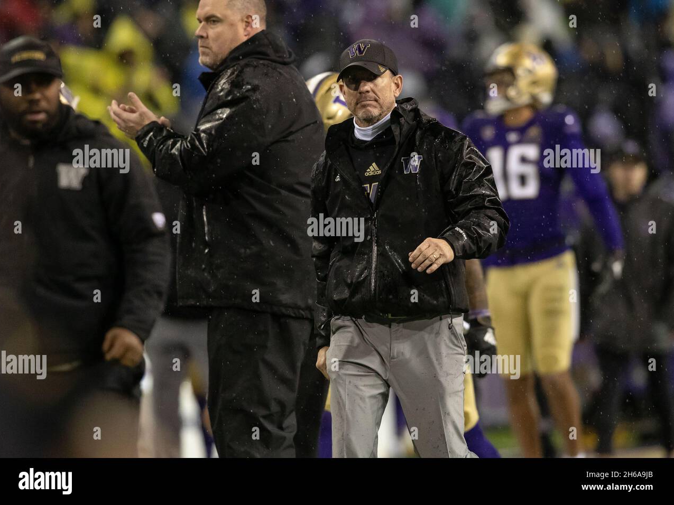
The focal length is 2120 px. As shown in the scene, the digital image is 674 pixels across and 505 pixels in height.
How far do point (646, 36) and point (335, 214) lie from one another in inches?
142

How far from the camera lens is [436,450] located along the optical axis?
611cm

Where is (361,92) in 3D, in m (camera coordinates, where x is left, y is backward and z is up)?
(-0.07, -6.36, 0.48)

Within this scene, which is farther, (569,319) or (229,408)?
(569,319)

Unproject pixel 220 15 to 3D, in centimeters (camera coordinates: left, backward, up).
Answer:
(41, -740, 83)

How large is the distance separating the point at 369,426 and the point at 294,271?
115 cm

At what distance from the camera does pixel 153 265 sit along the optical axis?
26.1 feet

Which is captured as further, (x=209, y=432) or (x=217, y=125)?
(x=209, y=432)

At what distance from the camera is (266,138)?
7.11 m

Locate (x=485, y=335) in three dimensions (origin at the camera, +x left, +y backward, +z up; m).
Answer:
(-0.55, -7.85, -0.31)

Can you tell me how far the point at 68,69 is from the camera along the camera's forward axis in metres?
9.02

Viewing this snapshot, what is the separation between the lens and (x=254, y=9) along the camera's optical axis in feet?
24.7

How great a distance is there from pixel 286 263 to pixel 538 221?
2.78 meters

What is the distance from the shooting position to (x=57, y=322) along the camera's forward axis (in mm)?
7972

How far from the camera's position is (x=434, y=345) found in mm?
6125

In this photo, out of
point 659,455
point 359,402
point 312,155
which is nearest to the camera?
point 359,402

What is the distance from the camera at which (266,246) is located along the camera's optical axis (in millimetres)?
7105

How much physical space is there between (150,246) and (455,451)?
2202mm

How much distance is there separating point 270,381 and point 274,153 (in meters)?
0.80

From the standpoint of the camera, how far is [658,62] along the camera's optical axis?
9876mm

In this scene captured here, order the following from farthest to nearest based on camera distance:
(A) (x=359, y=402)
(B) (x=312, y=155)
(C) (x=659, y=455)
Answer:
(C) (x=659, y=455) → (B) (x=312, y=155) → (A) (x=359, y=402)

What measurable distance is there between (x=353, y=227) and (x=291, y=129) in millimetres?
1050
